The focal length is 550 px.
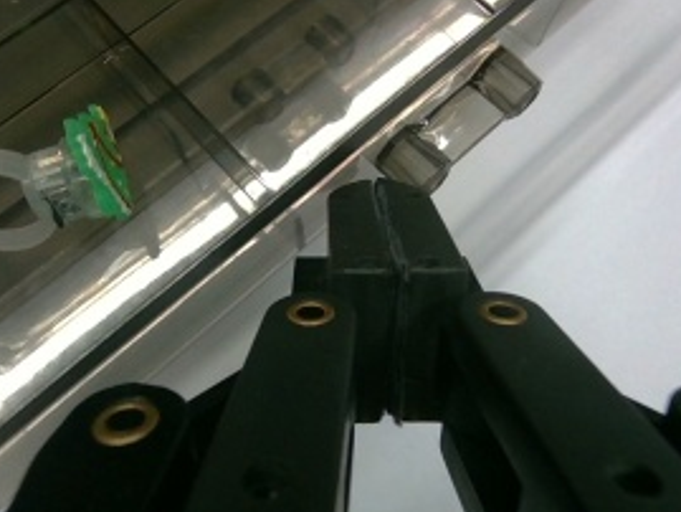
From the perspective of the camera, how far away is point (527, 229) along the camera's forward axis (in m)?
0.153

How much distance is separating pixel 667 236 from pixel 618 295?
23mm

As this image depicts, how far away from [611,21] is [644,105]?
0.100 feet

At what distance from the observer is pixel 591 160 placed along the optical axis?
159 millimetres

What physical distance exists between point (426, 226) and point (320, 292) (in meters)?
0.024

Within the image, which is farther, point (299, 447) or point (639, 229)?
point (639, 229)

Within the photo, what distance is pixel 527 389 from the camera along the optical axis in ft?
0.204

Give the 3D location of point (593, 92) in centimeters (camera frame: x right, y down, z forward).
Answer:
(7.7, -4.9, 16.5)

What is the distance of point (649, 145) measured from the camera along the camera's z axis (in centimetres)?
16.1

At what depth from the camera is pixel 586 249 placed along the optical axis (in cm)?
15.2

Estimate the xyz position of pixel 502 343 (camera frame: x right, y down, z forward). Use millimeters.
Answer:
(21, 11, 70)

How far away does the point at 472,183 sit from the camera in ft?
0.512

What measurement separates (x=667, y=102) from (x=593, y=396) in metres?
0.140

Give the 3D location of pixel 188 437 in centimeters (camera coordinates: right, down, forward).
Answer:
(-1.7, 2.0, 6.1)

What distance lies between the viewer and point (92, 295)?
135mm

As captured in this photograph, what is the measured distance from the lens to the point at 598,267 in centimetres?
15.1

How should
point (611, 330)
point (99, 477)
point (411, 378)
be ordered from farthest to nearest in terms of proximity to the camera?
point (611, 330) > point (411, 378) > point (99, 477)

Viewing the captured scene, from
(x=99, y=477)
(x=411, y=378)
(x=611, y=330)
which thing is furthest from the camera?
(x=611, y=330)

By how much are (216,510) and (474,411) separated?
37 mm

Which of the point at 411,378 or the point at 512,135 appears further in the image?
the point at 512,135

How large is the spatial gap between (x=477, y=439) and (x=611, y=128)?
0.126 meters

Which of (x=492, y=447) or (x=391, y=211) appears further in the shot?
(x=391, y=211)

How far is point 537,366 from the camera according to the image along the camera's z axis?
0.217 feet
